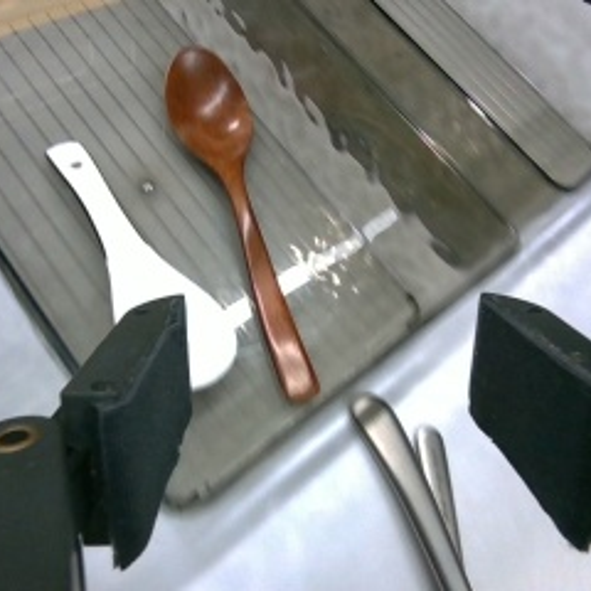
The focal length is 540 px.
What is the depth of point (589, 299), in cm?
29.2
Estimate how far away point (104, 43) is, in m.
0.281
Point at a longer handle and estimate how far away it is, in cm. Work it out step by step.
Position in the image: (291, 363)
Edge pixels: (223, 174), (305, 399)
Apparent size = √((305 - 223)² + (399 - 174)²) = 239 px
Actual size ≈ 11.1 cm
Distance from the camera = focal length · actual size / apparent size = 540 · 11.1 / 239 = 25.1 cm
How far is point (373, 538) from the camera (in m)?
0.216
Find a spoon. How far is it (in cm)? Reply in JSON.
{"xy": [208, 109], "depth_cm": 25.4}
